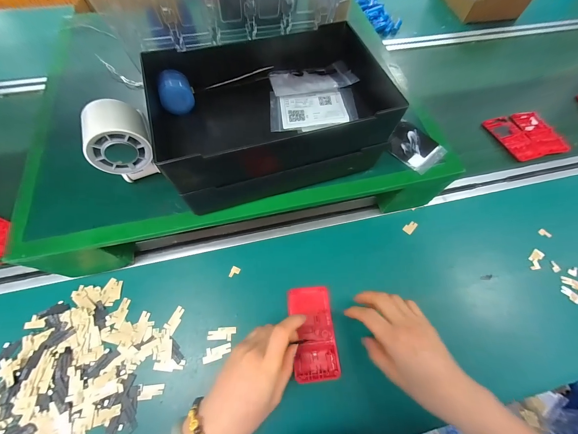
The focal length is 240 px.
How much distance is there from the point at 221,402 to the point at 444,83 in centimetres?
91.8

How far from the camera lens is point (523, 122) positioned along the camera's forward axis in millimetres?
545

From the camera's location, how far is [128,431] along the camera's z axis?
30.5 cm

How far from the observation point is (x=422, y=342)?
0.263 meters

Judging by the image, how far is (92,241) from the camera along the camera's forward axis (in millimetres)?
284

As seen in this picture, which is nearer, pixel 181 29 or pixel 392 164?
pixel 181 29

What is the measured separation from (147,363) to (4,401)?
0.169m

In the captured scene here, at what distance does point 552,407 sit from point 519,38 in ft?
3.039

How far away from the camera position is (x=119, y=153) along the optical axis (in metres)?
0.267

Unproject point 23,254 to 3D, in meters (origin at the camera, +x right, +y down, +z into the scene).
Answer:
(-0.305, 0.043, 0.281)

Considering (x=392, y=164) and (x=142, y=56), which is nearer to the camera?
(x=142, y=56)

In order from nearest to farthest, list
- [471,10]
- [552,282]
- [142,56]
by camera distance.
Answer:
1. [142,56]
2. [552,282]
3. [471,10]

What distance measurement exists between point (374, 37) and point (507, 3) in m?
0.524

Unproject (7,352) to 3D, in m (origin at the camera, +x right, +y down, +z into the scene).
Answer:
(-0.382, 0.183, 0.331)

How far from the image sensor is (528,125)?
53.8cm

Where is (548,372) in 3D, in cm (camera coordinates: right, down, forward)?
(42.9, 25.7, 40.4)

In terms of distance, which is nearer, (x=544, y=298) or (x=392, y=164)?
(x=392, y=164)

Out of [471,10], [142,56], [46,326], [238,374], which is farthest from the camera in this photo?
[471,10]

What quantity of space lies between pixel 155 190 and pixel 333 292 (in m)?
0.443

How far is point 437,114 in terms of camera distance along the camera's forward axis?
30.30 inches

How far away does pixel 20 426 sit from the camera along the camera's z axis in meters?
0.297

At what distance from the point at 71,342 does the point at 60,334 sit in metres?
0.018

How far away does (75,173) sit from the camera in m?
0.328
